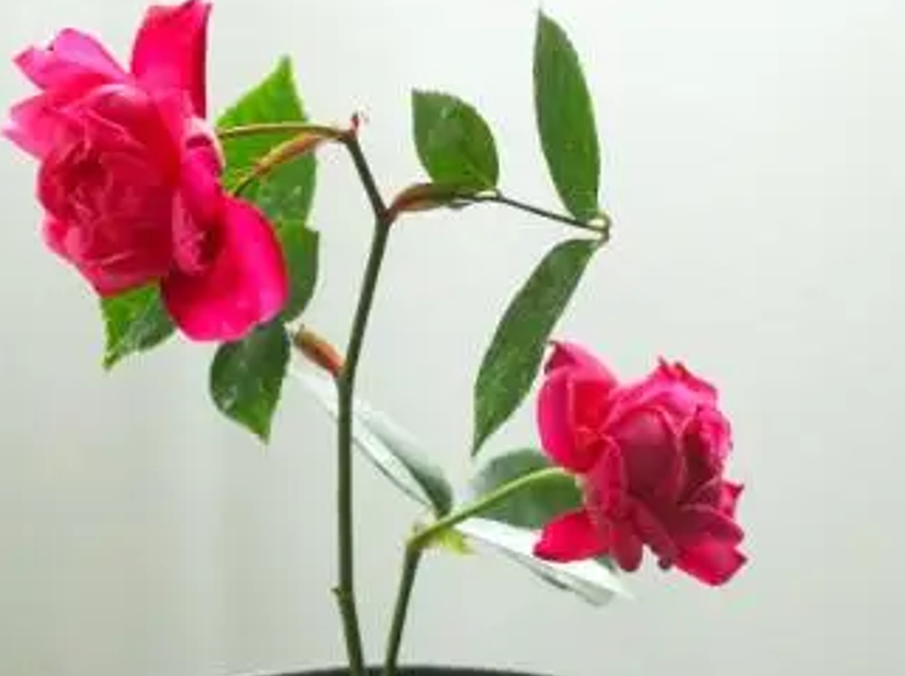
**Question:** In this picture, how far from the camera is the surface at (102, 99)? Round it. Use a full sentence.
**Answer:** The surface at (102, 99) has a depth from the camera of 101 cm.

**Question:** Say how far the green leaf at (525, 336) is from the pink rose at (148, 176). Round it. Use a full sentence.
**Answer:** The Euclidean distance from the green leaf at (525, 336) to the pink rose at (148, 176) measures 11 cm.

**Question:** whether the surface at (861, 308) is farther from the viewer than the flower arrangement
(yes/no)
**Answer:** Yes.

